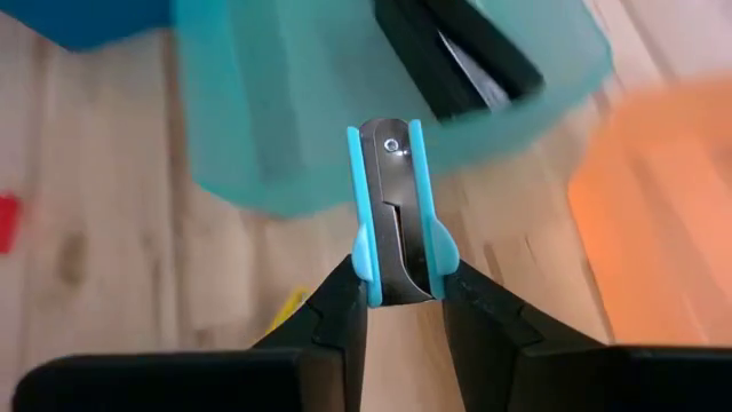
the small blue-sided stapler at column 390, row 212 depth:
10.7 cm
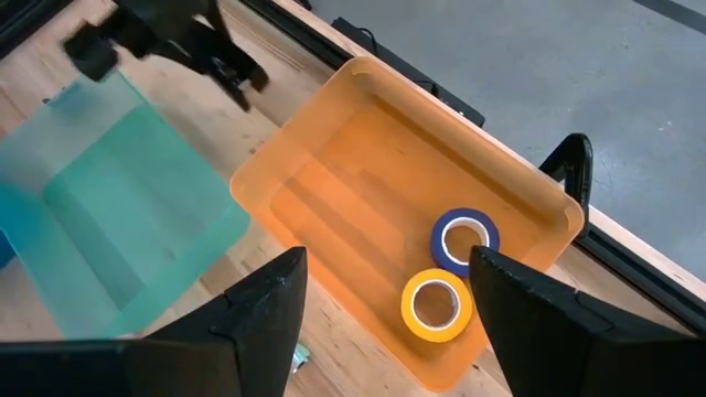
the orange tray at column 364, row 165 depth:
38.5 cm
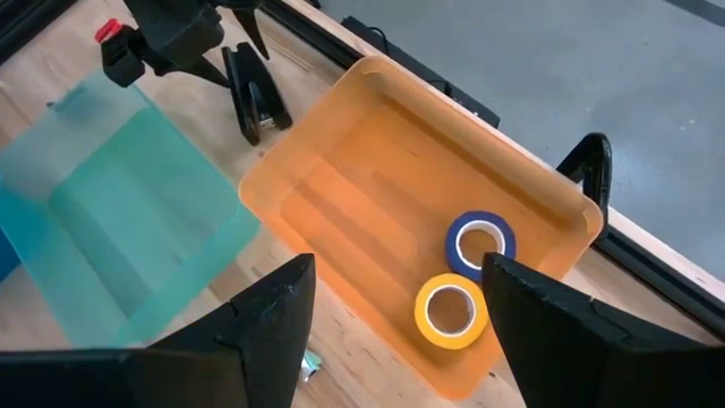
pixel column 513, row 358 depth:
8.8 cm
